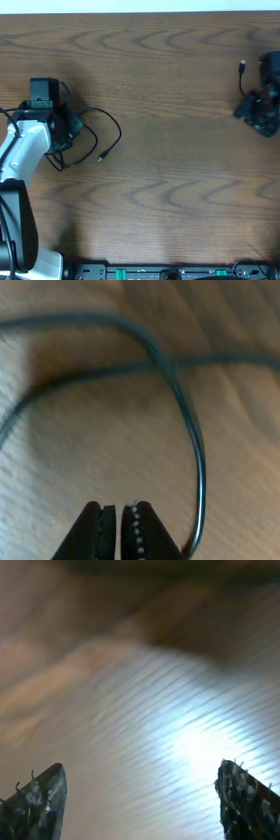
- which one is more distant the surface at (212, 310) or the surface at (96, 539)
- the surface at (212, 310)
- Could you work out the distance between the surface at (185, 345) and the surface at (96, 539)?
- approximately 0.084 meters
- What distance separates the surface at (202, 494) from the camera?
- approximately 0.150 meters
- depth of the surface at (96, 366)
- approximately 0.121 meters
